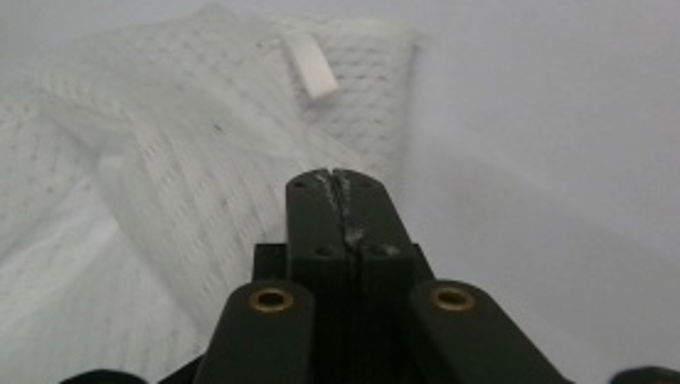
Do you see a small white tag anywhere? Answer yes or no.
Yes.
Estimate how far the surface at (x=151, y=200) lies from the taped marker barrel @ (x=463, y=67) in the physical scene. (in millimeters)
The camera can't see the taped marker barrel from here.
